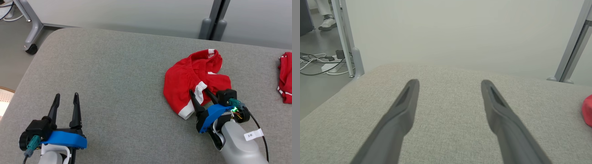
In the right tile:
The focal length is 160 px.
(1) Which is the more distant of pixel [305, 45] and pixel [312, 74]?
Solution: pixel [305, 45]
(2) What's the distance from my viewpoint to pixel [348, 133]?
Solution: 25.1 cm
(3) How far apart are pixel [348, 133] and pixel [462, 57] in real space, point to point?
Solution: 56.5 cm
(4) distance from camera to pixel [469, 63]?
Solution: 74.1 cm
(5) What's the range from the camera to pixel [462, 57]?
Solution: 73.6 cm
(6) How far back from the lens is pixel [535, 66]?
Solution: 66.6 cm
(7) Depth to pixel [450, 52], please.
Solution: 73.9 cm
